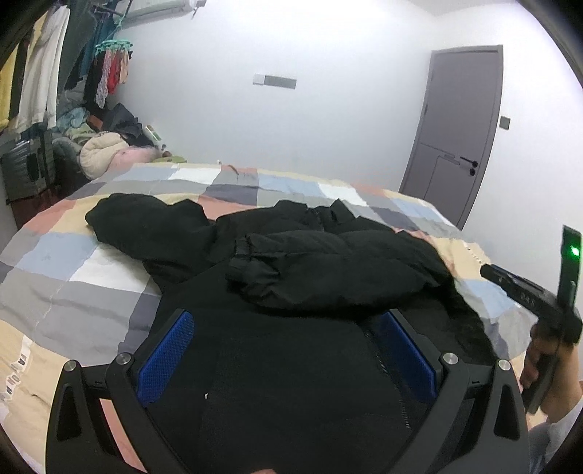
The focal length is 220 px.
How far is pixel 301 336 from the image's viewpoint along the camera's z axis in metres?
0.27

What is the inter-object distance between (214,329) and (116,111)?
1998 mm

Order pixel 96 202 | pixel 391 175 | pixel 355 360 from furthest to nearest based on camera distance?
pixel 391 175, pixel 96 202, pixel 355 360

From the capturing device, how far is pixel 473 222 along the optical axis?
1144 mm

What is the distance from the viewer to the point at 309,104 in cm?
158.0

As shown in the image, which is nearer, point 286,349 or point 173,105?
point 286,349

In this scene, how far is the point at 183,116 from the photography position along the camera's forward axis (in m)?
1.52

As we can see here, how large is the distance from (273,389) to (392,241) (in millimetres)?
314

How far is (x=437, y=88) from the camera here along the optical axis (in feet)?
4.32

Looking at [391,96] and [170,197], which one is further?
[391,96]

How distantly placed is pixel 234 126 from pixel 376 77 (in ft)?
4.34

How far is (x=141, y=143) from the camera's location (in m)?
1.41

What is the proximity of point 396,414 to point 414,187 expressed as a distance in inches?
82.96

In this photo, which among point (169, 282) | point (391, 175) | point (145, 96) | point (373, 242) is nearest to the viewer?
point (169, 282)

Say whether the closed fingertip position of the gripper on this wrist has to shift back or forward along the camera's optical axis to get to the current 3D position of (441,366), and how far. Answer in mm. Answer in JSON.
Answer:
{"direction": "back", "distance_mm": 72}

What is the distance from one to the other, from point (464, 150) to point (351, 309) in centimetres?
170.6

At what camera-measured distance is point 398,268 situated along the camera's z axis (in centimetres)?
33.4

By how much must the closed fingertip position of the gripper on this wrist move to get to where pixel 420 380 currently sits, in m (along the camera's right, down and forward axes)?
(0.051, 0.017, -0.068)

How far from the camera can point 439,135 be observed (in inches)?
55.75

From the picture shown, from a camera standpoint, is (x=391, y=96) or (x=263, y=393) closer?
(x=263, y=393)

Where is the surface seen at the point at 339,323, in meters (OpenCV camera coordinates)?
(0.076, 0.112, 0.300)

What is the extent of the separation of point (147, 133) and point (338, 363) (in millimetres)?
2048

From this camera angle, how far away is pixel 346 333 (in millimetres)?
283

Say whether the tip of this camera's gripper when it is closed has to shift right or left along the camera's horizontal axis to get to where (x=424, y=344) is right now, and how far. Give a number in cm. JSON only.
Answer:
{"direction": "right", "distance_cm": 5.7}

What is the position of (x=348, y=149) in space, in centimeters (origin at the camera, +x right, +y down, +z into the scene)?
(54.6, -84.5, 181.6)

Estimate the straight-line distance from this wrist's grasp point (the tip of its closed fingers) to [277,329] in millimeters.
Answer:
165

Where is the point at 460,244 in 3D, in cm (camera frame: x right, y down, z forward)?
(68.4, 0.1, 69.0)
